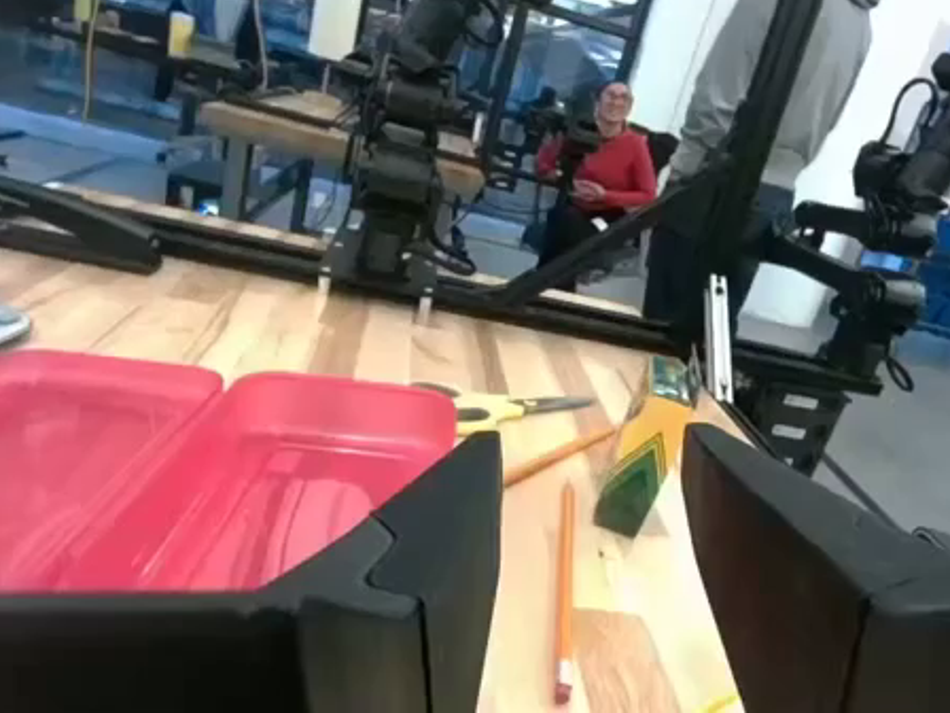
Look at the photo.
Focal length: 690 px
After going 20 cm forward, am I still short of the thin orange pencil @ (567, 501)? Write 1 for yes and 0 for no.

1

